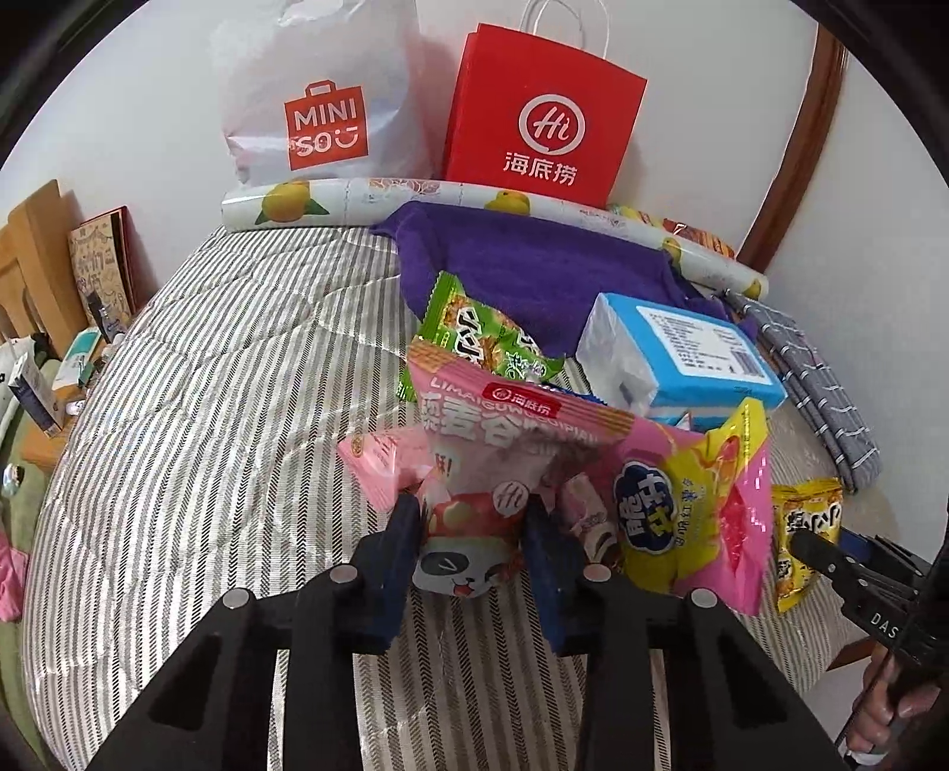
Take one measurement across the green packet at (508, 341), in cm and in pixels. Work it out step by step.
Actual span ≈ 8.2 cm
Edge pixels: (429, 302), (561, 368)
Span in pixels = √((561 - 429)² + (368 - 302)²) = 148 px
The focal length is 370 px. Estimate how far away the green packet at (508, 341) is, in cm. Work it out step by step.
Distance = focal length × actual span / span in pixels = 370 × 8.2 / 148 = 20.5 cm
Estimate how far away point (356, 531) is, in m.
0.148
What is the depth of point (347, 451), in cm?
16.9
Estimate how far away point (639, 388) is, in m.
0.188
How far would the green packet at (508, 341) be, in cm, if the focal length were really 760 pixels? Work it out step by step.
Distance = focal length × actual span / span in pixels = 760 × 8.2 / 148 = 42.1 cm
